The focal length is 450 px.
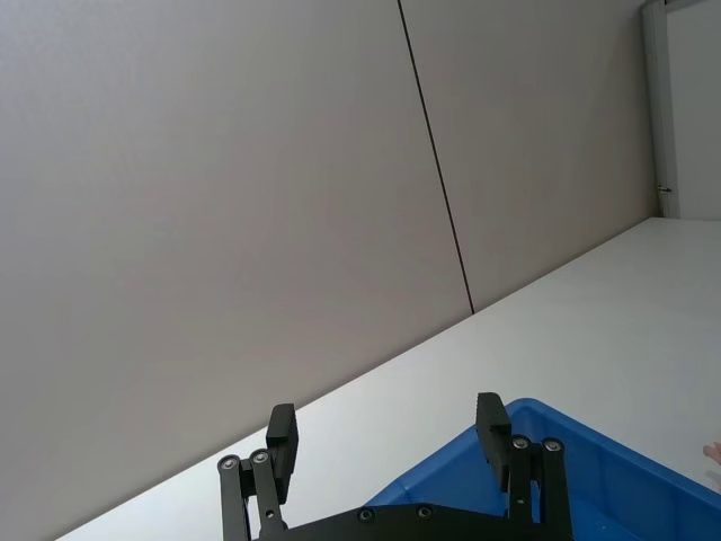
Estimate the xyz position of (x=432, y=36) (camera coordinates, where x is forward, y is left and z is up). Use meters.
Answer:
(0.550, -0.087, 0.283)

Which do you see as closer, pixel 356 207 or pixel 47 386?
pixel 47 386

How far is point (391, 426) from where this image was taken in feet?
1.479

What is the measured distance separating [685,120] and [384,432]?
65.9cm

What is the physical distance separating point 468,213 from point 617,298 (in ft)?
0.731

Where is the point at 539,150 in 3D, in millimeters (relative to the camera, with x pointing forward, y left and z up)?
(652, -260, 167)

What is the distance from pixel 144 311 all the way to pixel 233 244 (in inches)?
4.31

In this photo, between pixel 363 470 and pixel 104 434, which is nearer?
pixel 363 470

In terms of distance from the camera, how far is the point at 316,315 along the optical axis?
52.9cm

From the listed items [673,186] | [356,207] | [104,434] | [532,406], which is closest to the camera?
[532,406]

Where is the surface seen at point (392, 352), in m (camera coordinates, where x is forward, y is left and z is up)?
(0.590, -0.040, -0.117)

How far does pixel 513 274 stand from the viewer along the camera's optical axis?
67.0 cm

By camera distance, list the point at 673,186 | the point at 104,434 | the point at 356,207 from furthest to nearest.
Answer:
the point at 673,186, the point at 356,207, the point at 104,434

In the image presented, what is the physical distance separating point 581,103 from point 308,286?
1.659ft

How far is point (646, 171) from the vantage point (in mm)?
762

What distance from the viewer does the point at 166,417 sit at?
0.461 meters

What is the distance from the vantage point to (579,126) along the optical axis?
67.8 cm

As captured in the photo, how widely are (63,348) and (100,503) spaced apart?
0.165 m

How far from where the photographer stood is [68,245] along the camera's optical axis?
1.304 feet

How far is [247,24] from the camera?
456mm

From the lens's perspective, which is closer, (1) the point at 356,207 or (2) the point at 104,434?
(2) the point at 104,434

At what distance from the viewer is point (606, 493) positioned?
0.971 ft

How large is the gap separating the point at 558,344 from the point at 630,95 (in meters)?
0.466
